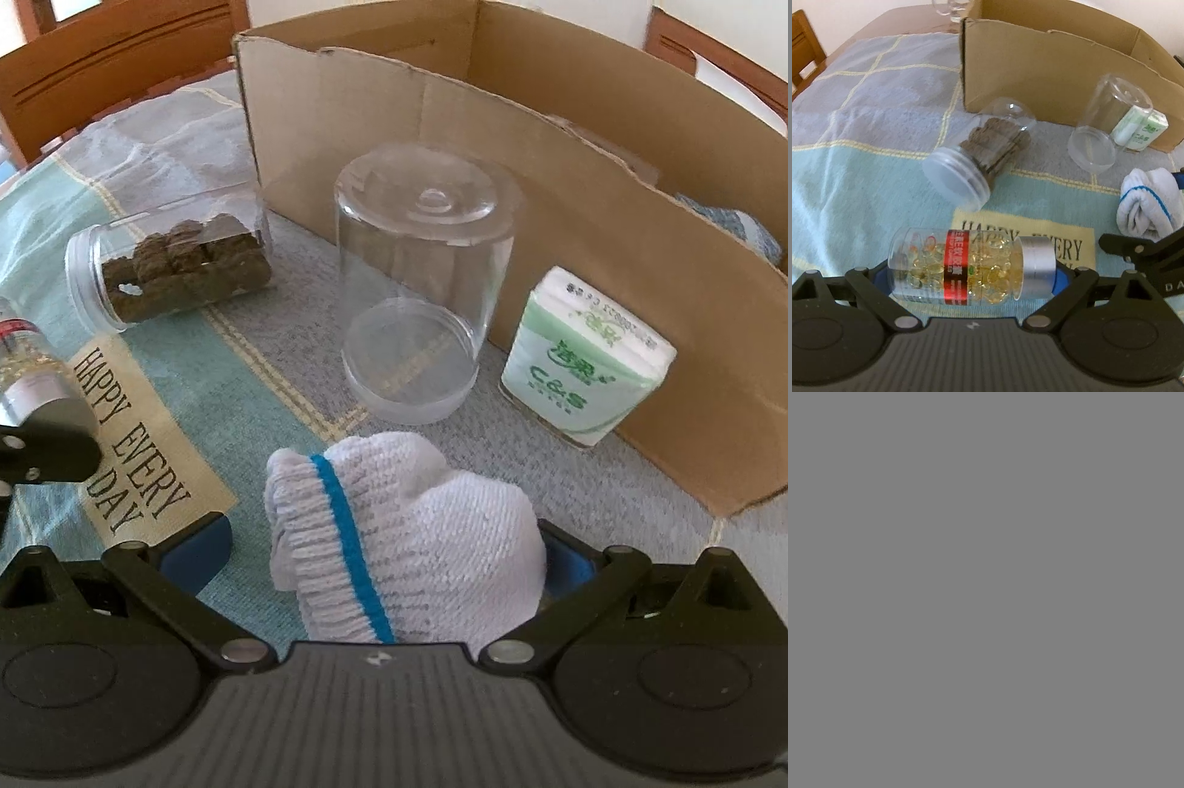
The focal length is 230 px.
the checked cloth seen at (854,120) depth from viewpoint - 8.3 inches
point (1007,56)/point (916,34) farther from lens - point (916,34)
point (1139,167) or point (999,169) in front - point (999,169)
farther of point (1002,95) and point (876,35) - point (876,35)
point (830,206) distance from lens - 6.4 inches
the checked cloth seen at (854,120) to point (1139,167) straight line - 13.0 inches
